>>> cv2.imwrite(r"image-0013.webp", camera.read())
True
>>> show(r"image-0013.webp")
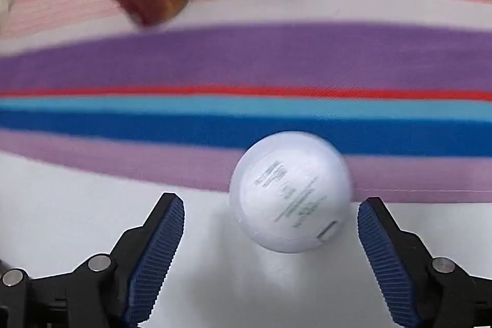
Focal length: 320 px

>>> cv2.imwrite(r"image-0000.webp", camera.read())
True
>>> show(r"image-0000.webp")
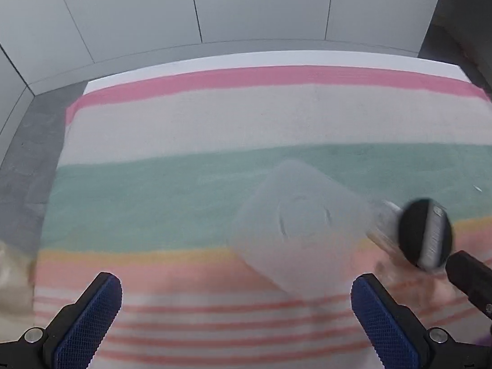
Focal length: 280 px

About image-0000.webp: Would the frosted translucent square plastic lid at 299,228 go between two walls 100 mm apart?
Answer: yep
